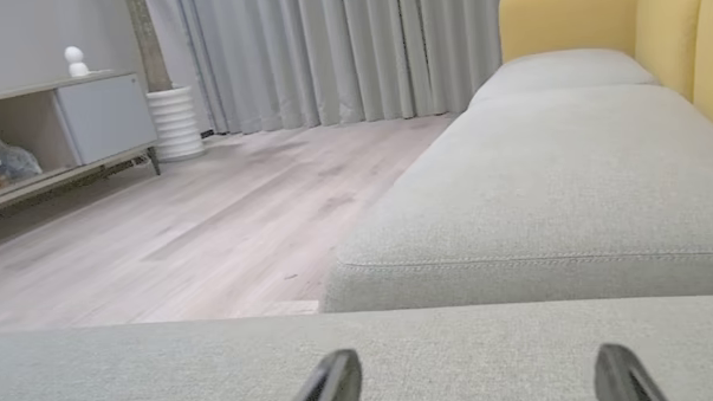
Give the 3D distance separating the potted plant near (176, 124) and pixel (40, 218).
3.2 ft.
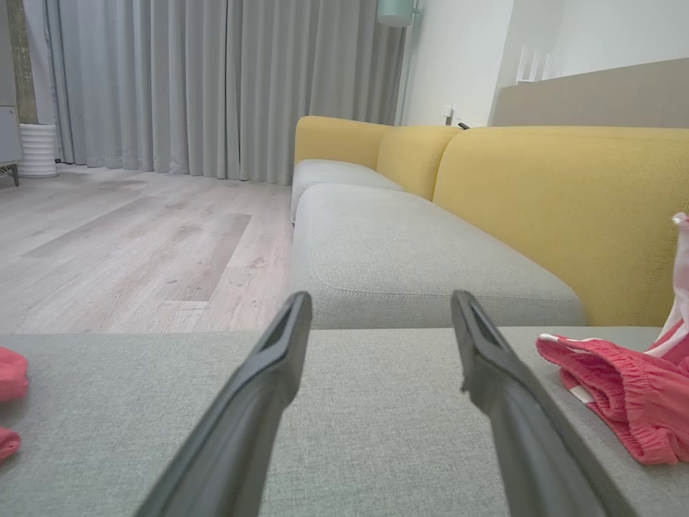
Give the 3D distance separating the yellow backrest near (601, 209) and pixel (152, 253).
5.2 ft.
